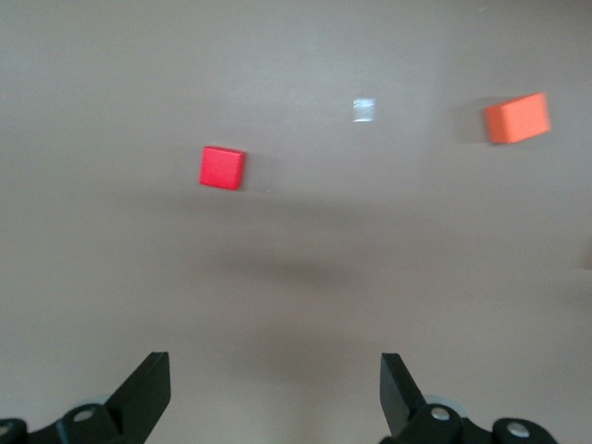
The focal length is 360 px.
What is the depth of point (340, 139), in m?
0.494
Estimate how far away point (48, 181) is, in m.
0.504
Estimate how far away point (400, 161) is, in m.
0.501
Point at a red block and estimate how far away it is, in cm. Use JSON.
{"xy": [223, 164], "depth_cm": 45.7}
